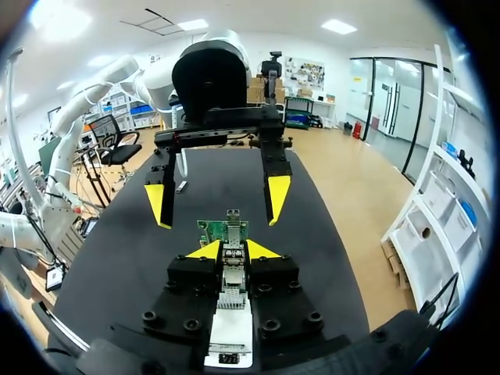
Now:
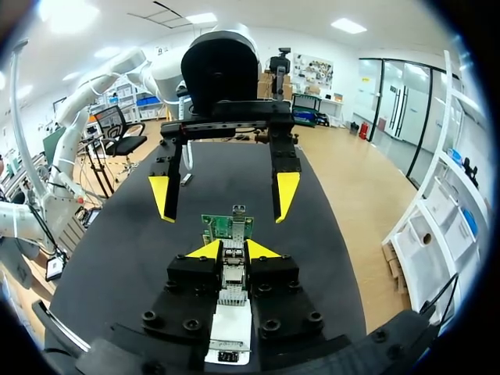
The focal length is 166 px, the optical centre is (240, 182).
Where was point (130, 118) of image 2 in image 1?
[124, 127]
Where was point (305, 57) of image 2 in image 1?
[297, 60]
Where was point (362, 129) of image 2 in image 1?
[356, 128]
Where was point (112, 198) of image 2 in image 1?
[109, 208]
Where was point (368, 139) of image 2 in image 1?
[362, 138]
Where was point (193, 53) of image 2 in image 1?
[183, 63]
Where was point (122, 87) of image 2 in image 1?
[115, 96]
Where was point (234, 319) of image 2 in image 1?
[234, 322]
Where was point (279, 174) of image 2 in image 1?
[270, 178]
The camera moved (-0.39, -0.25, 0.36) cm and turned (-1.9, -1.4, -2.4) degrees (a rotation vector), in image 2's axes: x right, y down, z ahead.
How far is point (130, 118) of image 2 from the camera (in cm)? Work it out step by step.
Match in image 1: (124, 127)
Lens distortion: too large to triangulate
Estimated depth ≈ 374.8 cm
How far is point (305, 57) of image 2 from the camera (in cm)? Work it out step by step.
Match in image 1: (297, 60)
Lens distortion: too large to triangulate
Estimated depth ≈ 288.8 cm
